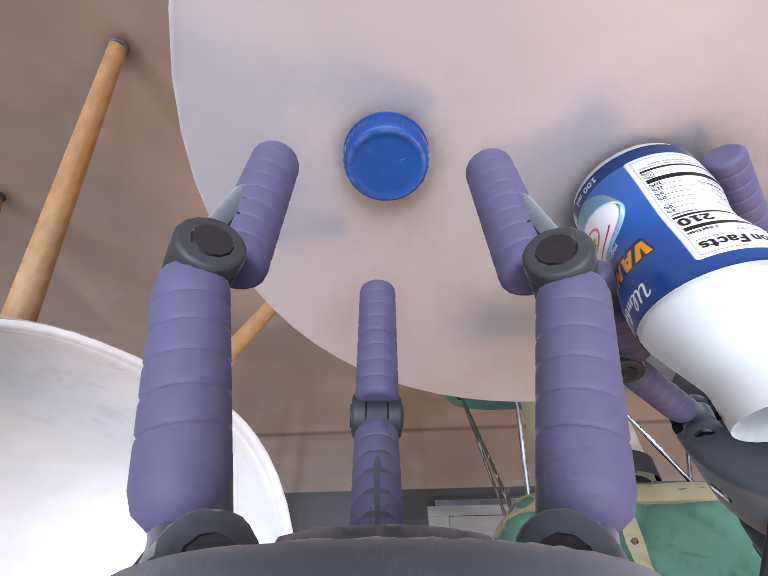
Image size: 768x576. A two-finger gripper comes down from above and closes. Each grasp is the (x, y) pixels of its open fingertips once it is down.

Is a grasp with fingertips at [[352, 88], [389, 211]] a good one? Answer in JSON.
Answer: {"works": true}

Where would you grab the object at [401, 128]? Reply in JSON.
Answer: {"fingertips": [[316, 155], [456, 152]]}

